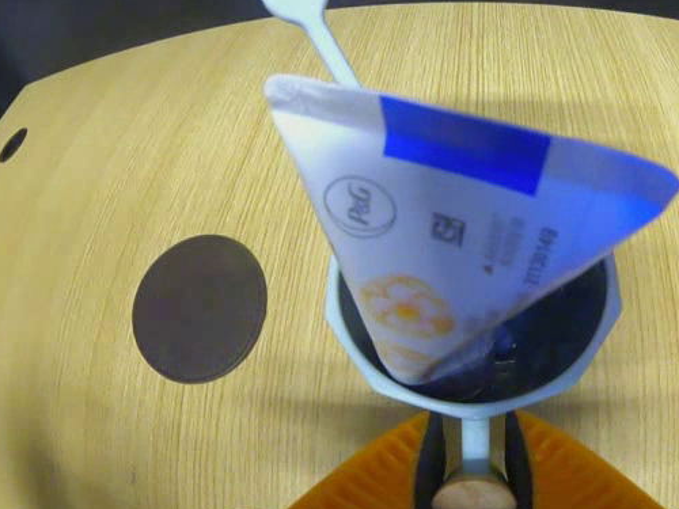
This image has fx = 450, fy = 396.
Could you check if the round dark coaster at (200,307) is closer to the camera than 60 cm? Yes or no?
Answer: Yes.
How far is pixel (307,307) from me, looking through this camera?
Answer: ~23.3 cm.
Depth to pixel (678,474), please.
Answer: ~13.7 cm.
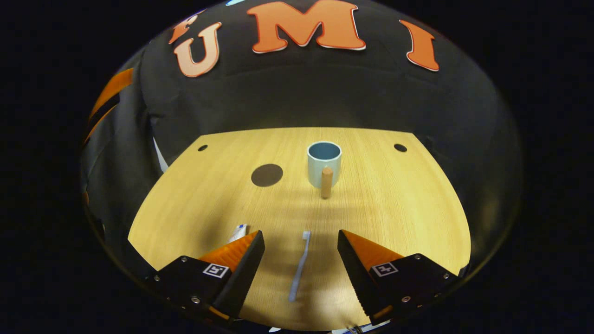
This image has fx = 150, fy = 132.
Could you check if the toothpaste tube at (240,230) is closer to the camera than 20 cm? Yes or no?
Answer: No.
How far is the wooden desktop at (394,209) from me, looking through this camera?
Answer: ~28.2 cm.
Depth to the light blue cup at (323,160), please.
Answer: ~30.6 cm.
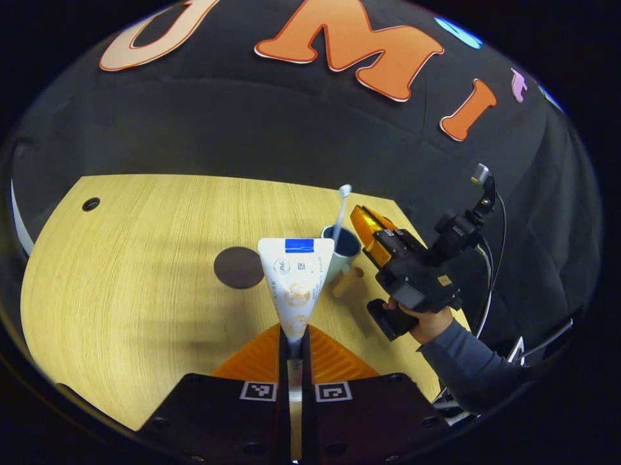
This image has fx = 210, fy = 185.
Could you check if pixel (206,181) is closer to the camera than 100 cm? Yes or no?
Answer: Yes.
How far is pixel (244,234) from me, looking through this camera?
Answer: ~46.8 cm.
Depth to pixel (349,298), please.
Answer: ~43.3 cm.
